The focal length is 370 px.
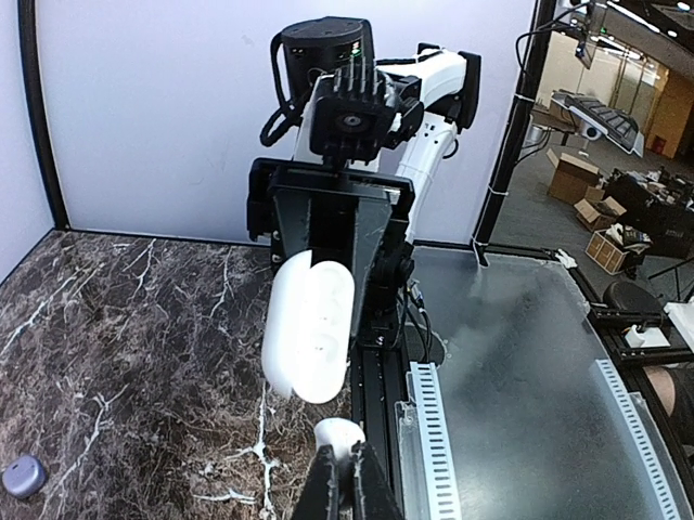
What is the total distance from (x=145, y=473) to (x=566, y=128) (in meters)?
0.96

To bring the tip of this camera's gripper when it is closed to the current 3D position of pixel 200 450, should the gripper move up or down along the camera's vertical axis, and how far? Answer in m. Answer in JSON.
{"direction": "down", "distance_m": 0.173}

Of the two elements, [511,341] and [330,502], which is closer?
[330,502]

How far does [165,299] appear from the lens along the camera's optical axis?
0.58m

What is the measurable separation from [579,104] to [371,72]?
0.56m

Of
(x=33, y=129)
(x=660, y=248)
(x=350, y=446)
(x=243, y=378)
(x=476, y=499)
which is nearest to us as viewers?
(x=350, y=446)

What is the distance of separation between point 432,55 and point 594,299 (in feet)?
2.16

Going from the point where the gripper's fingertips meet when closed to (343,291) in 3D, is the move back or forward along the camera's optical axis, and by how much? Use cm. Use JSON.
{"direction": "forward", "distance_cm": 8.2}

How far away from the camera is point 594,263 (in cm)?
233.1

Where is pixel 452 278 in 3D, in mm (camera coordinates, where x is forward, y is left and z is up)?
(711, -226, -35)

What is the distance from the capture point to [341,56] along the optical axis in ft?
0.71

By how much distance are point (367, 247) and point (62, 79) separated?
2.693 ft

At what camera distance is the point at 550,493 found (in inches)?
14.24

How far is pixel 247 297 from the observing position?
612mm

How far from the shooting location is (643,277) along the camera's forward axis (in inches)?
89.52

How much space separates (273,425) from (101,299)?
38.1cm

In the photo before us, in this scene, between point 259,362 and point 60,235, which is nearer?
point 259,362

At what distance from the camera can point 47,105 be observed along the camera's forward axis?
613 millimetres

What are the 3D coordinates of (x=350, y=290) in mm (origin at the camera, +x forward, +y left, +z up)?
(176, -6, -14)

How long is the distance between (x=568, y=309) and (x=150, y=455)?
30.67 inches

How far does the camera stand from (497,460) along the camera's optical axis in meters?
0.41

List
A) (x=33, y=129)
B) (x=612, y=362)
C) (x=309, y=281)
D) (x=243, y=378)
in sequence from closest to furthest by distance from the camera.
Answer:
(x=309, y=281)
(x=243, y=378)
(x=612, y=362)
(x=33, y=129)

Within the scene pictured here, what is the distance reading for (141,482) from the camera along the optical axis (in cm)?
33.6

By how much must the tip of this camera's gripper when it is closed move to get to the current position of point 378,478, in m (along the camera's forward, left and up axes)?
(-0.020, -0.007, 0.006)

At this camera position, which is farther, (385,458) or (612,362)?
(612,362)

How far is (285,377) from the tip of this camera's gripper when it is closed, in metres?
0.06

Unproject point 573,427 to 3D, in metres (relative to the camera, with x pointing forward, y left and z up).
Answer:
(0.444, -0.354, -0.250)
